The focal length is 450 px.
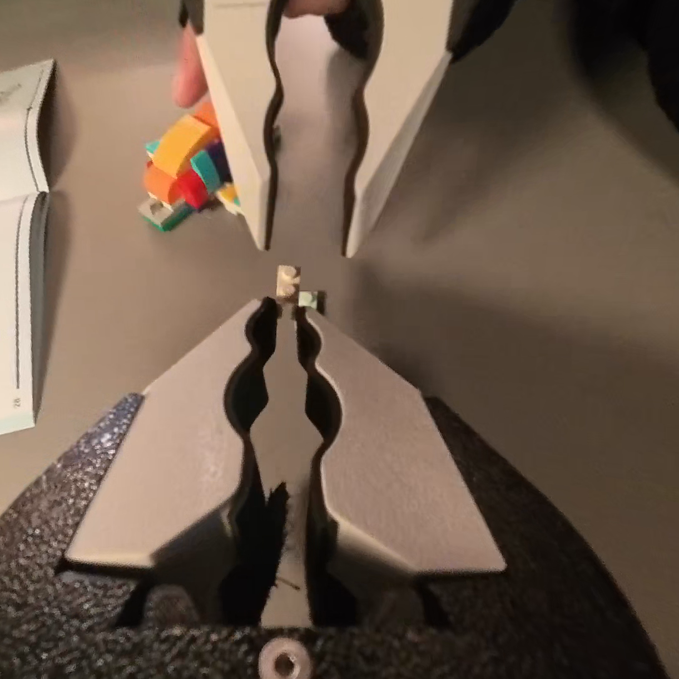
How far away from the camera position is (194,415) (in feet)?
0.28

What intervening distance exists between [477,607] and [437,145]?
0.682ft

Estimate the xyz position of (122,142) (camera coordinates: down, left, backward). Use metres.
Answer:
(-0.107, 0.119, -0.233)

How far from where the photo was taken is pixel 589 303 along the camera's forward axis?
18.2 cm

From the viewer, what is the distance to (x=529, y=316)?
0.18 metres

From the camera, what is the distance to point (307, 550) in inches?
5.51

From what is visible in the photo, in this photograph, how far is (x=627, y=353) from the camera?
0.17m

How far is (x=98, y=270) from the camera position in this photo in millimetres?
193

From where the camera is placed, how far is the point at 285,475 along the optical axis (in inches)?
5.95

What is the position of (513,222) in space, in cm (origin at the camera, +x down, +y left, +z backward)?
(-4.8, -7.0, -20.1)

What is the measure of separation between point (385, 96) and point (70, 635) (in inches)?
5.73

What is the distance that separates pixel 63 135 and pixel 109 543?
0.848ft

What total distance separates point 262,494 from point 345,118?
188 millimetres

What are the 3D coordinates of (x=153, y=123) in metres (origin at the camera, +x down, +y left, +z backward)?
(-0.119, 0.104, -0.239)

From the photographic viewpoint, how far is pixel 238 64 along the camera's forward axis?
13.2 cm

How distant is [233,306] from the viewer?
183mm

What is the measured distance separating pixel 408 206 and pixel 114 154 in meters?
0.16
